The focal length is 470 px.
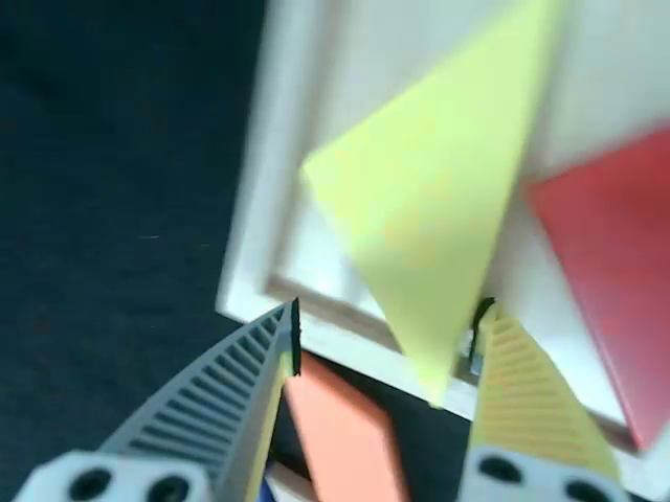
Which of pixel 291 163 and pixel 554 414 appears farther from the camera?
pixel 291 163

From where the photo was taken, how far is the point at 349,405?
146 mm

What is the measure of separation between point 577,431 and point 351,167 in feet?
0.257

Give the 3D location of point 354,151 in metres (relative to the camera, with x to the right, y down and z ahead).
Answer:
(0.005, -0.027, 0.124)

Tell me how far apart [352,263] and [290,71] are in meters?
0.054

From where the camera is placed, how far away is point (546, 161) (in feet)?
0.378

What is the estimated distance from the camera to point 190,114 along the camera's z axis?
13.7 centimetres

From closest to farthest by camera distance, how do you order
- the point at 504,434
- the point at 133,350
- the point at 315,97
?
the point at 504,434, the point at 315,97, the point at 133,350

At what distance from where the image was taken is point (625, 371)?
0.120 meters

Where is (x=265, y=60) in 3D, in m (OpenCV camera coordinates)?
(-0.018, -0.051, 0.126)

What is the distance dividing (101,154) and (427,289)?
108 mm

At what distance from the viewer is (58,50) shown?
0.143 metres

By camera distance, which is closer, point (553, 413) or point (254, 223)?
point (553, 413)

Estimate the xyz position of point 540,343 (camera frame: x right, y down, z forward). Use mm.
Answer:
(56, 25, 128)

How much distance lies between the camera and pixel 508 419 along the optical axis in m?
0.089

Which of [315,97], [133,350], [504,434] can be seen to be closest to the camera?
[504,434]

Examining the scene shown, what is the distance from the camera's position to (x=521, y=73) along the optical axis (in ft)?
0.352

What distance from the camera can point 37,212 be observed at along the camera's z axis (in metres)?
0.160

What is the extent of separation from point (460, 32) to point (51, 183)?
0.133m

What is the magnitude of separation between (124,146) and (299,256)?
65mm

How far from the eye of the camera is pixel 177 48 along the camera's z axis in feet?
0.434

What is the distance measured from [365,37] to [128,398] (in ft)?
0.474
